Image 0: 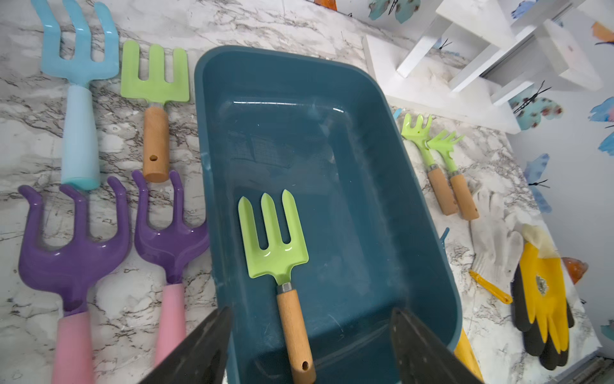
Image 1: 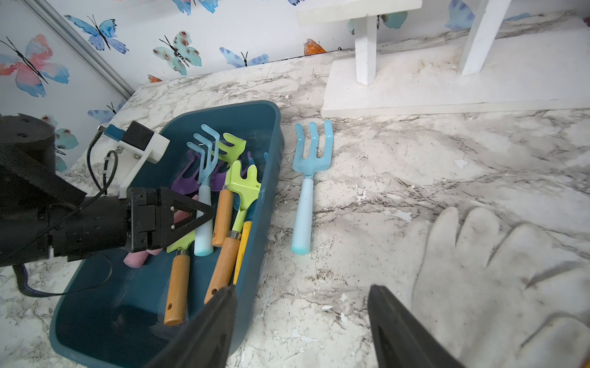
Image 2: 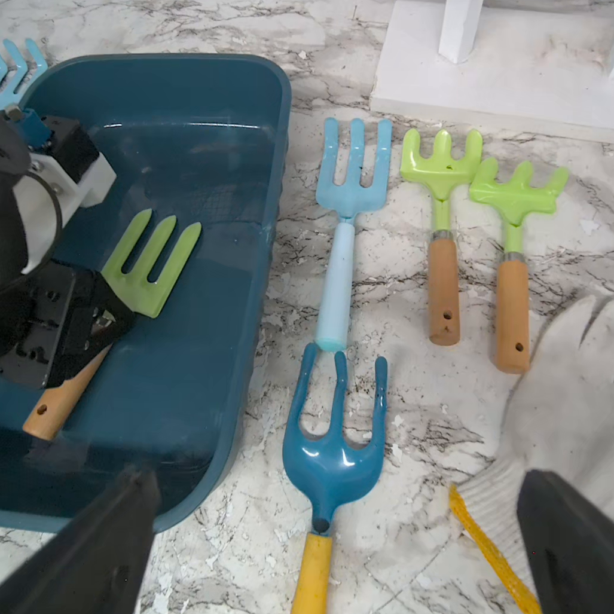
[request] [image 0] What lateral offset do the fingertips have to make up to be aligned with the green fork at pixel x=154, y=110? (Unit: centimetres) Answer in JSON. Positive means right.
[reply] {"right_cm": -17.1}
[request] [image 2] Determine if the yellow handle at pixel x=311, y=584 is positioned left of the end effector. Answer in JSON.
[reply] {"value": true}
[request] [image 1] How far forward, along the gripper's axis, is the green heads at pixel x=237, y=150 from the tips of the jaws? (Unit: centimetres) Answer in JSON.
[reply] {"value_cm": 27.7}
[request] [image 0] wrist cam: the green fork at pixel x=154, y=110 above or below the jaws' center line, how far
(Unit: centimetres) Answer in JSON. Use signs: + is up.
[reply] {"up_cm": 6.0}
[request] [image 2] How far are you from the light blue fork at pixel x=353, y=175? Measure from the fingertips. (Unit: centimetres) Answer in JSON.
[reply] {"value_cm": 31.5}
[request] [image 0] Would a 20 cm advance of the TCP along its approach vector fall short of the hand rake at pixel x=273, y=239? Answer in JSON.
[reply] {"value": false}
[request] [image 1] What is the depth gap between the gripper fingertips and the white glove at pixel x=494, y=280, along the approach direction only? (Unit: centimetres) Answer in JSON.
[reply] {"value_cm": 8.0}
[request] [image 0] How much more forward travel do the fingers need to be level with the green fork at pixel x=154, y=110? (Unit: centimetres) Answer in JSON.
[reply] {"value_cm": 18.8}
